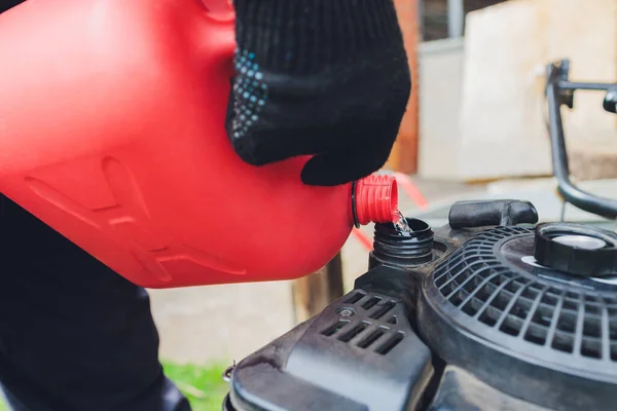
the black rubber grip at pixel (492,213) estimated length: 8.8 centimeters
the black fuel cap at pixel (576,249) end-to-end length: 6.4 centimeters
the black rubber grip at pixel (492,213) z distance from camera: 71.2 centimeters
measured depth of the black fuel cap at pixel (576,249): 54.0 centimeters
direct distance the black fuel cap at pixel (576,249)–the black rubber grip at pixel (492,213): 17.5 centimeters
